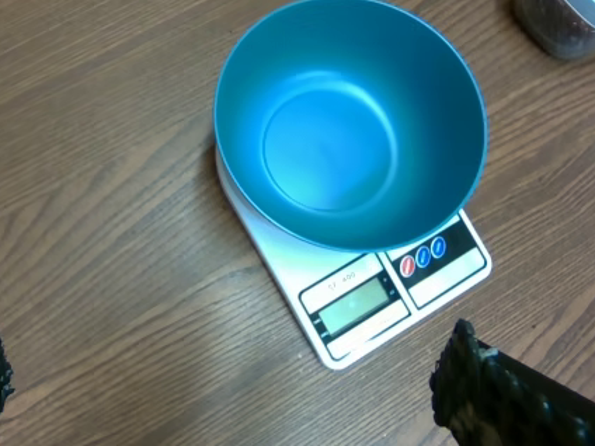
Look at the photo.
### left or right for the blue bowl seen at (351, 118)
right

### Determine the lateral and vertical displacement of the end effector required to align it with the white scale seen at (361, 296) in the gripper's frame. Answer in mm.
right: 95 millimetres, down: 139 millimetres

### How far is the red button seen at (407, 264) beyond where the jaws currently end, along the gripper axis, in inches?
8 inches

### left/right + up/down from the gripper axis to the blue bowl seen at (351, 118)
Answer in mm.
right: 91 millimetres, down: 27 millimetres

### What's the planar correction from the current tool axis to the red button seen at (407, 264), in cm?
right: 13 centimetres, down: 12 centimetres

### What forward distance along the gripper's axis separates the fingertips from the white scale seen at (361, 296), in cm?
19 centimetres

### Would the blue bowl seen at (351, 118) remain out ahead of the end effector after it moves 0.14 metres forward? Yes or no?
yes

